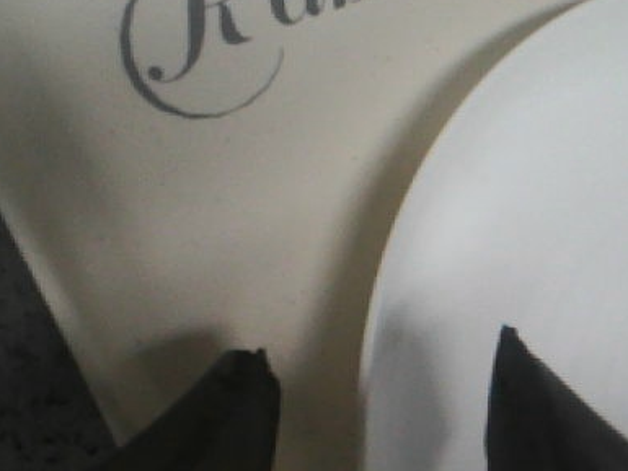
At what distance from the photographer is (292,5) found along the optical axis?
0.155m

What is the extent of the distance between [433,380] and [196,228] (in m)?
0.050

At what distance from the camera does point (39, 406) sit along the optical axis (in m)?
0.133

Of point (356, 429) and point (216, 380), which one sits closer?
point (216, 380)

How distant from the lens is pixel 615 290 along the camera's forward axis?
0.519ft

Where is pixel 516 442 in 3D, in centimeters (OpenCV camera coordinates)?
(2.8, 2.9, 11.0)

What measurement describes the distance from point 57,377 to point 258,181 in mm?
47

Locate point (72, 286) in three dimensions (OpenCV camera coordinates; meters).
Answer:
(-0.038, 0.008, 0.132)

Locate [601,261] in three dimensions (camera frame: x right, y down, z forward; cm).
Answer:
(5.8, 0.5, 15.9)

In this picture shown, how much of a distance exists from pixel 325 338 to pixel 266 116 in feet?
0.139

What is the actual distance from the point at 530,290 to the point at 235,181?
60mm

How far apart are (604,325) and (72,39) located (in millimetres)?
113

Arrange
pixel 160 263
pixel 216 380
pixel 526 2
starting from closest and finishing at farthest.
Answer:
pixel 216 380 < pixel 160 263 < pixel 526 2

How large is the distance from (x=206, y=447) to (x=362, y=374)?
0.034m

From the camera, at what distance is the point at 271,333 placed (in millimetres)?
141

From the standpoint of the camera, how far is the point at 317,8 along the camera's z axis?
15.6cm

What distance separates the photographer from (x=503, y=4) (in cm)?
16.6

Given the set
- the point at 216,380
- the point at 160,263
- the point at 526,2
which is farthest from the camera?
the point at 526,2

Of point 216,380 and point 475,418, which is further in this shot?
point 475,418

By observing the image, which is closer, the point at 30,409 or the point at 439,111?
the point at 30,409

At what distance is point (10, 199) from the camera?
13.4 centimetres

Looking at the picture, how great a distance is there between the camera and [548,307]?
15.3 centimetres

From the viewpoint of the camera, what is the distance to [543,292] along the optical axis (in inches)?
6.05
